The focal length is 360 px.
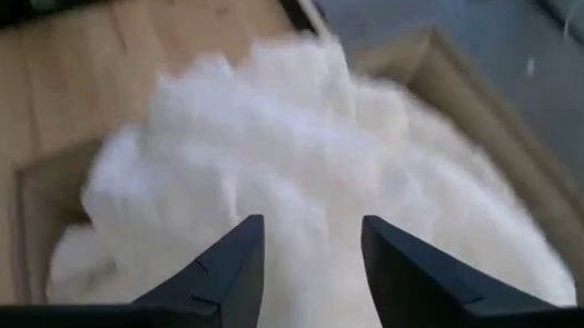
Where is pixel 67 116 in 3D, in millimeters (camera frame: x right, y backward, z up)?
(-283, -440, 60)

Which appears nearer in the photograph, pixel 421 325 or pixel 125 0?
pixel 421 325

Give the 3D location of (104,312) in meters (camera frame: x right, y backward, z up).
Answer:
(-0.018, -0.034, -0.015)

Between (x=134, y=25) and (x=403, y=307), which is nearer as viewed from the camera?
(x=403, y=307)

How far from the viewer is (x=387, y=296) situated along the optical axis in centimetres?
8.8

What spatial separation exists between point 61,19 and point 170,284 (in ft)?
1.91

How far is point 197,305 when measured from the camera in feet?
0.18

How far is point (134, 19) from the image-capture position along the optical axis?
50.7 cm

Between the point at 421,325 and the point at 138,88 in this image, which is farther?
the point at 138,88

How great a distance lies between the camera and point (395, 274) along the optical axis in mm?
82

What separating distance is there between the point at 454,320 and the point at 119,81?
0.50 meters

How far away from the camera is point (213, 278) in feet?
0.21

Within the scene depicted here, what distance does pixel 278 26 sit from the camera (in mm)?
511

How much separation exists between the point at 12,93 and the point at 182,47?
22.7 cm

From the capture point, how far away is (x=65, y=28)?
49.6cm

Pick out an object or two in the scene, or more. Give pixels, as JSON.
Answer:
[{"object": "white garment", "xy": [315, 207]}]

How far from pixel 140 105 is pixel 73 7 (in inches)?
8.17

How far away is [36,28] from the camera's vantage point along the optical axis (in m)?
0.49
